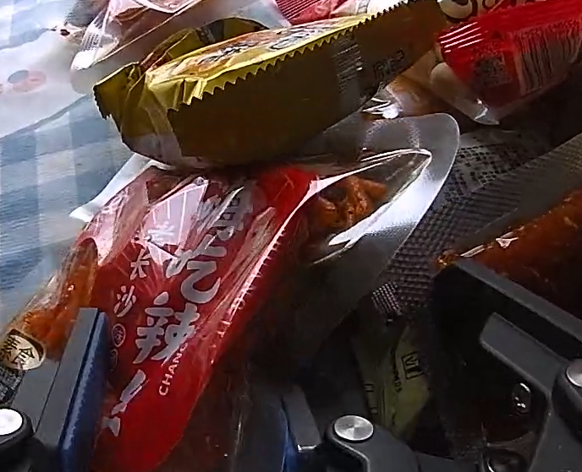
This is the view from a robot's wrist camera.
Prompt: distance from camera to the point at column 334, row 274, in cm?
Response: about 10.4 centimeters

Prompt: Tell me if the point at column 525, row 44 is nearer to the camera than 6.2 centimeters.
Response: no

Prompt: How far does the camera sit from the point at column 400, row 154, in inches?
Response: about 4.6 inches

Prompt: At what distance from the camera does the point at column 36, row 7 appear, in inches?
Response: about 9.7 inches

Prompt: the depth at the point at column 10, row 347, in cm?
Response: about 11.1 centimeters

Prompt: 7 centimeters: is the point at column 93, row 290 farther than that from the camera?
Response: yes

